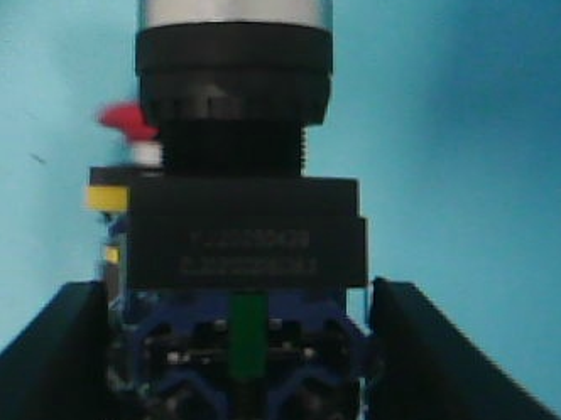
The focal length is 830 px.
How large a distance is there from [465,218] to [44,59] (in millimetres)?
137

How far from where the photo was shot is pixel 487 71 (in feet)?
0.864

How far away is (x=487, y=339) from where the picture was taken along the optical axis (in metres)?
0.261

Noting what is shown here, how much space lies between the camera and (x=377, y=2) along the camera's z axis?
0.260m

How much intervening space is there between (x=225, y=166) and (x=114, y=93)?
0.147 meters

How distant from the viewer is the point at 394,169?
0.259 metres

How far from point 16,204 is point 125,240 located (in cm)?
14.2

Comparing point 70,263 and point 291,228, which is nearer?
point 291,228

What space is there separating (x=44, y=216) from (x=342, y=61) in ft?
0.336

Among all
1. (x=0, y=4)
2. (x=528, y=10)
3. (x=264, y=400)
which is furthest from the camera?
(x=528, y=10)

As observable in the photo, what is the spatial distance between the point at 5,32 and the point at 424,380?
0.190 meters

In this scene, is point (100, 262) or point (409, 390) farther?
point (100, 262)

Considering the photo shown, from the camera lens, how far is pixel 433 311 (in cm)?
11.1

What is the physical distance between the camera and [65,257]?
0.245m

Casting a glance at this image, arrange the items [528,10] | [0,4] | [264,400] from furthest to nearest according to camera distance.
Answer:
1. [528,10]
2. [0,4]
3. [264,400]

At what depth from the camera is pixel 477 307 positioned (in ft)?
0.856

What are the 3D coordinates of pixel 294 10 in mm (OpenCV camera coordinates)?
(2, -27, 109)

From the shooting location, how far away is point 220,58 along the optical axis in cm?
10.6

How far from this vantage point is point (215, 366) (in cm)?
9.0

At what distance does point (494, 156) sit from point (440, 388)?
180mm

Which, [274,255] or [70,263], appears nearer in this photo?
[274,255]

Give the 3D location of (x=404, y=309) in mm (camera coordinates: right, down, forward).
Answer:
(16, 13, 111)

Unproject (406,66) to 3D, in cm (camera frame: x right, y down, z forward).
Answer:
(3.9, -4.5, 26.0)
